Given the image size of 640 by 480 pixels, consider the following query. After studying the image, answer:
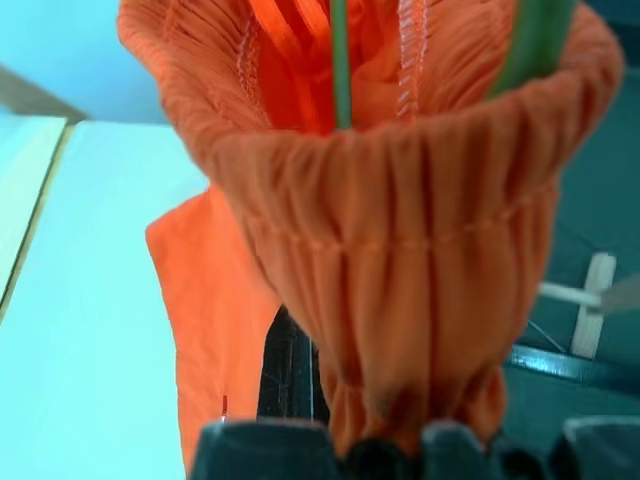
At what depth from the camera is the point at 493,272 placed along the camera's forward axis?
3.67 inches

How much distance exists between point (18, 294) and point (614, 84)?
1.821ft

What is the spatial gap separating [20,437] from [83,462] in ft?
0.299

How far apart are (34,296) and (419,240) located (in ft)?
1.611

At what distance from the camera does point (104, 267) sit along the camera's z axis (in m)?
0.409

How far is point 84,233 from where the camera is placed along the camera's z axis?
0.437 meters

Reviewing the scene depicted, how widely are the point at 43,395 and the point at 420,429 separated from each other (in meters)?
0.435

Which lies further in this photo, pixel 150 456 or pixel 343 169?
pixel 150 456

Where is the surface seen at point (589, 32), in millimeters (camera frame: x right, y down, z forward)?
(67, -50, 95)

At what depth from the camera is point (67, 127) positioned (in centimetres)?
52.3

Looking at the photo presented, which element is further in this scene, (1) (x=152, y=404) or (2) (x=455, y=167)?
(1) (x=152, y=404)

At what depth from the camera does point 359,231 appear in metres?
0.090

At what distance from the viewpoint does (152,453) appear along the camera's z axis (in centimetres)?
32.3

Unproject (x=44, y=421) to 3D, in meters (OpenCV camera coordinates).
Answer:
(-0.263, 0.178, 0.380)

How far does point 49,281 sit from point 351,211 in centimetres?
46.7

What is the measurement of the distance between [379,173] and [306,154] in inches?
0.66

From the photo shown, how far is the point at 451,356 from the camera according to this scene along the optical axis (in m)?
0.095

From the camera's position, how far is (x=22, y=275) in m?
0.457

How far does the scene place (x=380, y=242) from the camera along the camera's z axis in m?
0.090

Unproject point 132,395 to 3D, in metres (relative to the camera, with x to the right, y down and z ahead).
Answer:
(-0.162, 0.139, 0.348)

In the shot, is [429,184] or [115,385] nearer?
[429,184]
